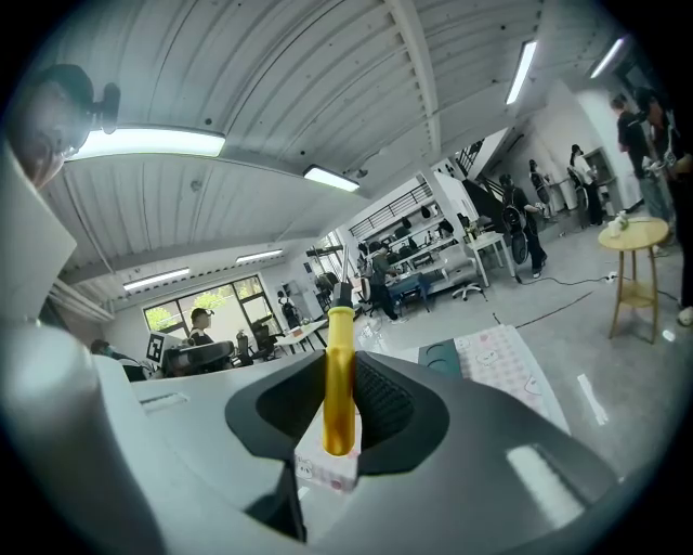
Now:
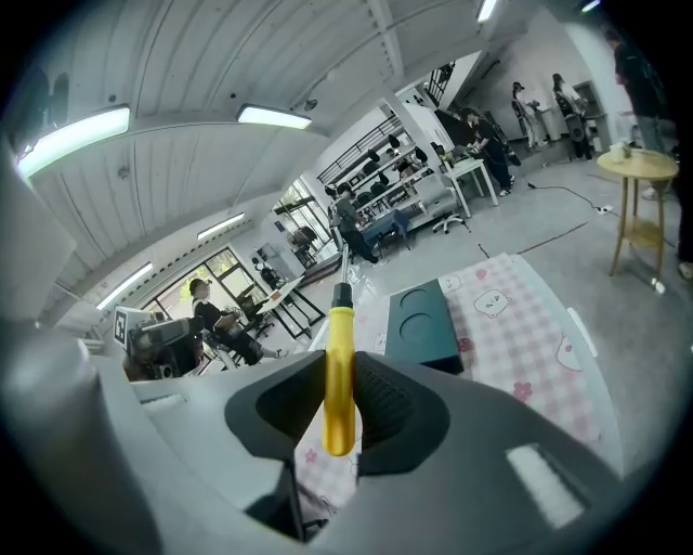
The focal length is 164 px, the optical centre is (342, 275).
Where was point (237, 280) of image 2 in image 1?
[257, 307]
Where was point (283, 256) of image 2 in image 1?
[305, 295]
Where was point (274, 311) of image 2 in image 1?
[291, 347]
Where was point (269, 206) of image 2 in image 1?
[303, 248]
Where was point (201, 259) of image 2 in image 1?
[230, 279]
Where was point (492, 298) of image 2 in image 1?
[488, 354]
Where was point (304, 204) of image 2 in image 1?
[333, 251]
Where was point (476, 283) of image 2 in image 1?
[480, 344]
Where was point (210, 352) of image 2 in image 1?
hidden
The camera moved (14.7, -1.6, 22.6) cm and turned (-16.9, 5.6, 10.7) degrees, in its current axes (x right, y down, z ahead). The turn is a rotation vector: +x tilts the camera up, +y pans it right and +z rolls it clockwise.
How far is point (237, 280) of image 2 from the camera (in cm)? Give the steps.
In image 1: (257, 307)
Lens distortion: too large to triangulate
Depth by eye ≈ 468.8 cm
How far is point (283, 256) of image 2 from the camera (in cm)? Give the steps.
In image 1: (305, 295)
Lens distortion: small
Without the rotation = (305, 295) rotated by (16.9, -5.6, -10.7) degrees = (288, 255)
Parallax in x = 288 − 283 = 5 px, too small to triangulate
Depth by eye ≈ 540.6 cm
